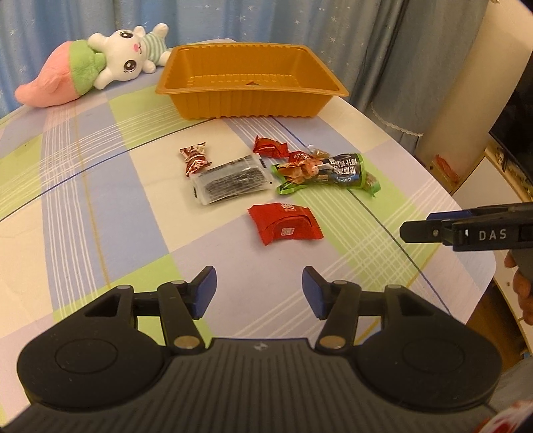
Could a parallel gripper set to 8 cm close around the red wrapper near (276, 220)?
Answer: Yes.
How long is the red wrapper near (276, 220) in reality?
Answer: 6.0 cm.
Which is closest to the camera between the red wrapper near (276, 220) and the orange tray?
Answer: The red wrapper.
